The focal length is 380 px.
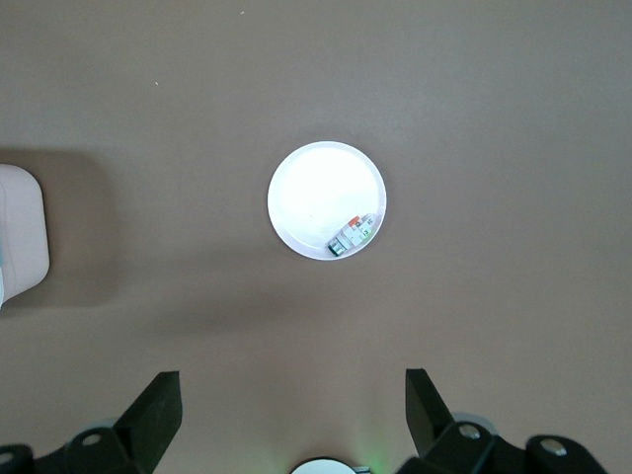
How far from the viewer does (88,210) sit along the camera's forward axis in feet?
2.009

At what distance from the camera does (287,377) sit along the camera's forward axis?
2.172ft

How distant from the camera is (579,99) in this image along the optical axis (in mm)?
586

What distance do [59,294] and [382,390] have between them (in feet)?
1.883

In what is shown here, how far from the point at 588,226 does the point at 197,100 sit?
65.8cm

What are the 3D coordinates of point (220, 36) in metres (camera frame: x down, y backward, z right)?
(-0.305, -0.570, -0.146)

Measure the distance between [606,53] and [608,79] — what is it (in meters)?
0.038

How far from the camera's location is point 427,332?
2.128ft

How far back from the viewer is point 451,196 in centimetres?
61.1

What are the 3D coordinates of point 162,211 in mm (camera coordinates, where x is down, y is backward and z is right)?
(-43, -614, -251)

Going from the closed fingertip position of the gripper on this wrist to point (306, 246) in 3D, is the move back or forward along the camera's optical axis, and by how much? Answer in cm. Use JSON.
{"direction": "forward", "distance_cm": 45.1}

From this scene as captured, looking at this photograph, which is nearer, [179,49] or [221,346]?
[179,49]

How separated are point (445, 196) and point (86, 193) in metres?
0.576

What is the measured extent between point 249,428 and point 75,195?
19.40 inches

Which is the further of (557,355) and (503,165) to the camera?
(557,355)

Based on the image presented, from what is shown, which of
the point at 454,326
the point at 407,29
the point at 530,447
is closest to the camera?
the point at 530,447

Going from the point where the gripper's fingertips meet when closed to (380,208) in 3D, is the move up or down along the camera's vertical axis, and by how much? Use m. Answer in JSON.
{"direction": "up", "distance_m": 0.107}

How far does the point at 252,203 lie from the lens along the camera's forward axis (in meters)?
0.612

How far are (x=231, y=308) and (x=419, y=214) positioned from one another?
0.346 metres

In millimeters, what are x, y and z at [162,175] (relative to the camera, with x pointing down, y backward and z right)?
(-100, -604, -247)

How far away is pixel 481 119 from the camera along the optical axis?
1.940 ft

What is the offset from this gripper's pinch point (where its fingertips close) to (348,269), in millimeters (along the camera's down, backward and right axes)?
(-10, -466, 60)

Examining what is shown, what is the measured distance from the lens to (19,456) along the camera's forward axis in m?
0.097

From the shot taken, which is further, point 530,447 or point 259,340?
point 259,340

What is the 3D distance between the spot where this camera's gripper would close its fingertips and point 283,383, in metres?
0.538

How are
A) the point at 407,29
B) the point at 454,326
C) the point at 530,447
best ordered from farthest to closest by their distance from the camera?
the point at 454,326
the point at 407,29
the point at 530,447

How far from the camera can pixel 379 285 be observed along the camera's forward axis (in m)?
0.635
